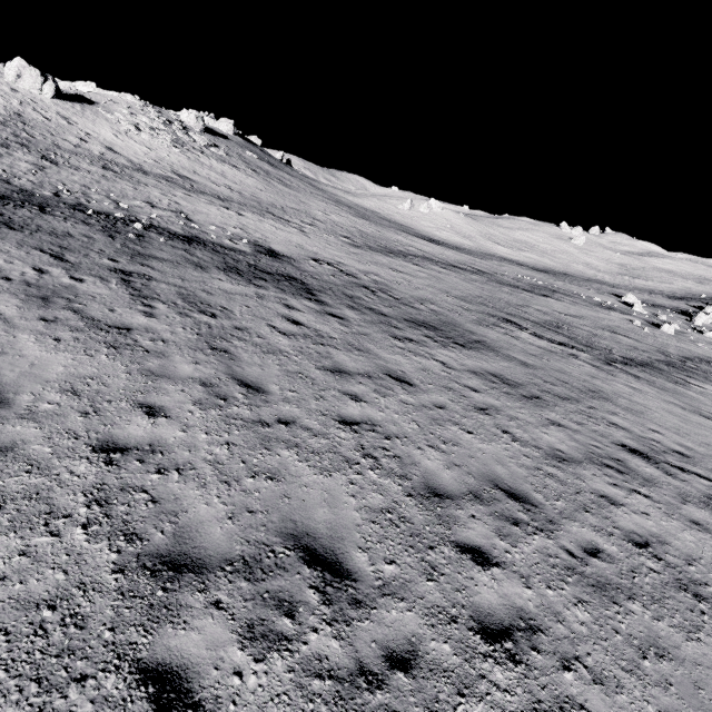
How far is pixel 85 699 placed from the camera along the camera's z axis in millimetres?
3008

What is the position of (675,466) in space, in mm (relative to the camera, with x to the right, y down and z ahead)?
(8725, 3019, 9711)

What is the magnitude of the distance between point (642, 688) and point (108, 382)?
29.8 ft

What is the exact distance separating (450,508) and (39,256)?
13.2 m

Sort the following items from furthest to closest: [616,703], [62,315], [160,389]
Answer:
1. [62,315]
2. [160,389]
3. [616,703]

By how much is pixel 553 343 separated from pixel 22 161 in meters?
31.3

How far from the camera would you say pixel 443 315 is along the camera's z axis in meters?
17.0

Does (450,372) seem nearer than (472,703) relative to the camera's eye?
No

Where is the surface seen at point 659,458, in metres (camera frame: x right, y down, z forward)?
(8.38, 2.85, 9.84)

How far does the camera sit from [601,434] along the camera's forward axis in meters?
10.2

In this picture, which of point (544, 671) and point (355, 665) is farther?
point (544, 671)

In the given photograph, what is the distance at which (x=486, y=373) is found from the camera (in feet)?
39.2

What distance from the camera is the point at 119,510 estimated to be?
4.52 m

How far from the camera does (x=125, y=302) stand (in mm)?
9570

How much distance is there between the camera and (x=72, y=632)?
3365 millimetres

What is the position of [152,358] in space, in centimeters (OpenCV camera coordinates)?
(-434, 6, 762)

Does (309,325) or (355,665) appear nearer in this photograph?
(355,665)

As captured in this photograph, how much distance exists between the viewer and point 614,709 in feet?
13.2

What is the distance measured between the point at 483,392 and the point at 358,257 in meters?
16.2

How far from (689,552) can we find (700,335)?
3774 centimetres

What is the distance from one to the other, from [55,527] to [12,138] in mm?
32713

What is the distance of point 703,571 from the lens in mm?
6375

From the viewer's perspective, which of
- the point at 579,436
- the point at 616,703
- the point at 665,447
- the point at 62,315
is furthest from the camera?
the point at 665,447
